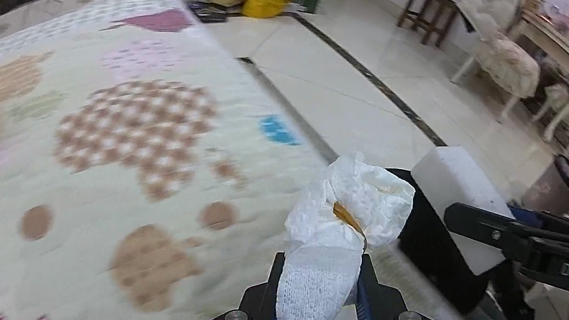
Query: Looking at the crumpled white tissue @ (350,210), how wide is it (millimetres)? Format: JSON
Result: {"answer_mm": 33}
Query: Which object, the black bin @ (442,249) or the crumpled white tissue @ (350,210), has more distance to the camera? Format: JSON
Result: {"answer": "black bin"}
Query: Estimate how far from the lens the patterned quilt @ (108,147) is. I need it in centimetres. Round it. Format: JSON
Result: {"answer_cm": 17}
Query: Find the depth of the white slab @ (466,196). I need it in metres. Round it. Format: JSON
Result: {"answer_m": 0.17}
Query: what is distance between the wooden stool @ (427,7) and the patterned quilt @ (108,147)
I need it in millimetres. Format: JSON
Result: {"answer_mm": 2859}
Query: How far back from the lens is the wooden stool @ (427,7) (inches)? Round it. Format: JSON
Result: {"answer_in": 87}
